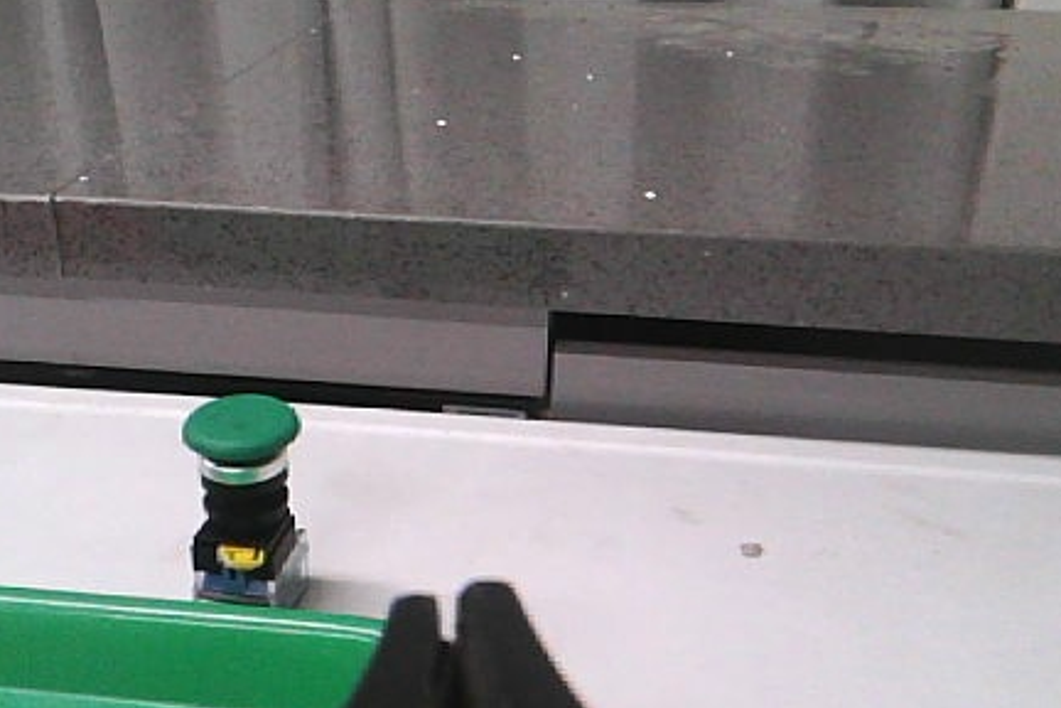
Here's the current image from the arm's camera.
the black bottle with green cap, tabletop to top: 0.078m
